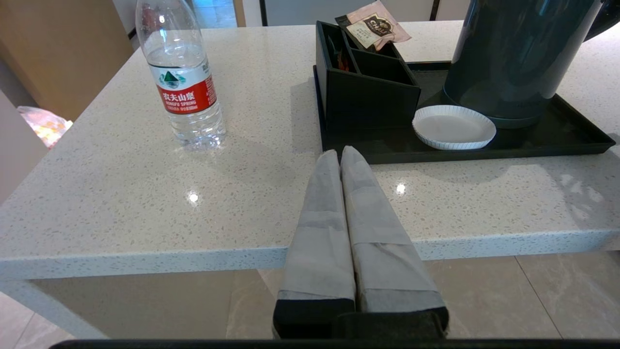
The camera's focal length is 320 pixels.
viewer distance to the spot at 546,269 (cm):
123.0
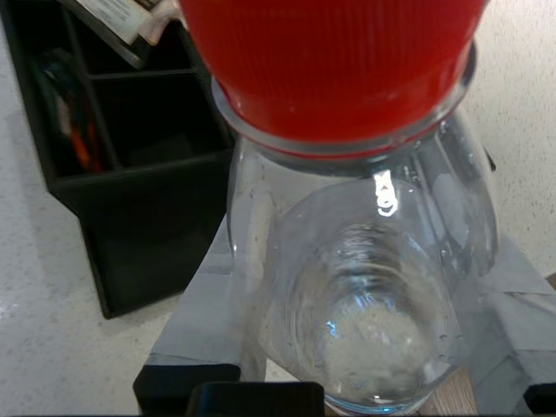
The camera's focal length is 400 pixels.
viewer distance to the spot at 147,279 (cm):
32.7
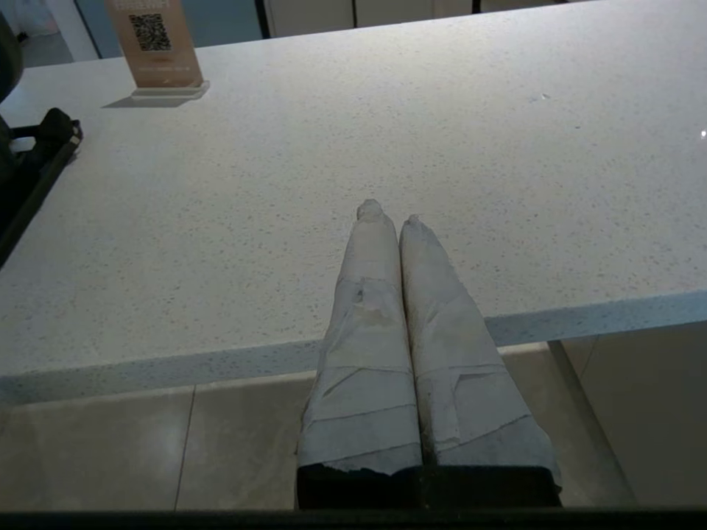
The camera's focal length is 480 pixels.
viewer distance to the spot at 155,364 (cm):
32.7
